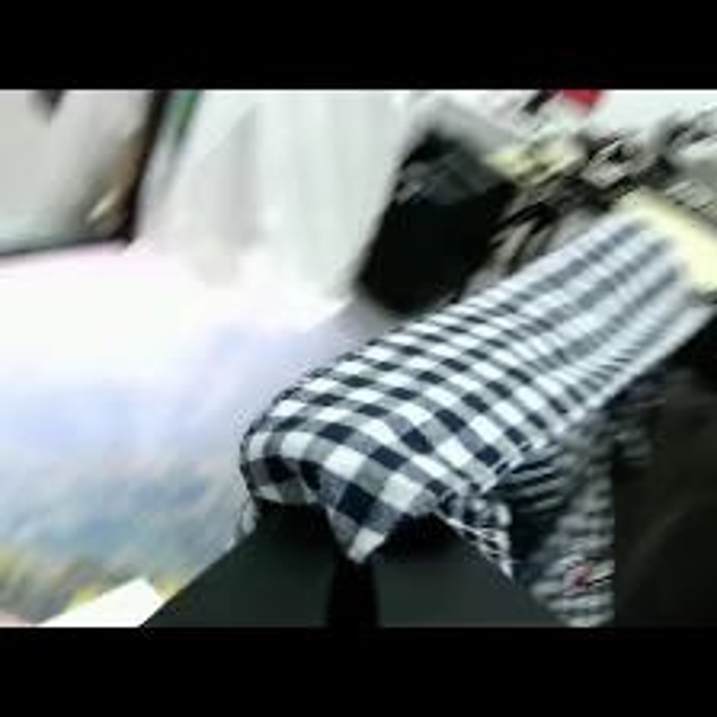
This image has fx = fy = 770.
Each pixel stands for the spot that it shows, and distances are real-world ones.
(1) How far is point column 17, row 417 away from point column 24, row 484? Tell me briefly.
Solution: About 9.4 cm, straight-line.
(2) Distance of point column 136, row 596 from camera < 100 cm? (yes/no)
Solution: yes
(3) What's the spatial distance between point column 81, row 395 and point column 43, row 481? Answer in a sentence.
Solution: The distance is about 13.8 cm.
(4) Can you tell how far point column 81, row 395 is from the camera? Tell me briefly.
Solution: Roughly 90.8 cm from the viewpoint.
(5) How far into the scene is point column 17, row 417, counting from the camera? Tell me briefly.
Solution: Roughly 84.8 cm.
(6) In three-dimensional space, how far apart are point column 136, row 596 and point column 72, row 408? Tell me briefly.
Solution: Best guess: 25.3 cm.
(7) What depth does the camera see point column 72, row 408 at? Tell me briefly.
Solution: Roughly 88.7 cm.
